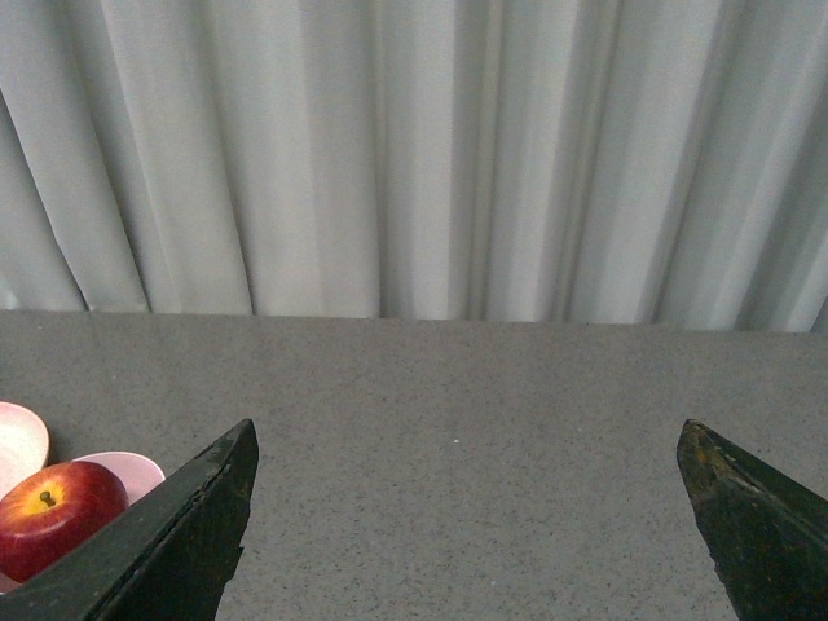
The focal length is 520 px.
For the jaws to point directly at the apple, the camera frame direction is down.
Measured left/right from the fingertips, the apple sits 9.2in to the left.
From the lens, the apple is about 12.8in away.
